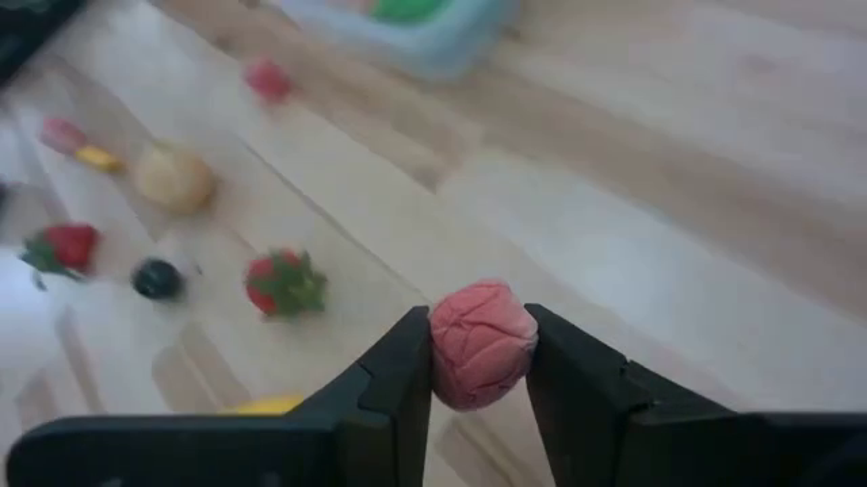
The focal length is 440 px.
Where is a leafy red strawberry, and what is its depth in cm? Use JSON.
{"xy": [285, 279], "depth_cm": 20.8}
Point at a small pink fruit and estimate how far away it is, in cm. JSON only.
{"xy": [266, 79], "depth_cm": 29.2}
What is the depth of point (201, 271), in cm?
26.6
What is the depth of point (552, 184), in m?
0.21
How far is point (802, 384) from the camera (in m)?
0.14
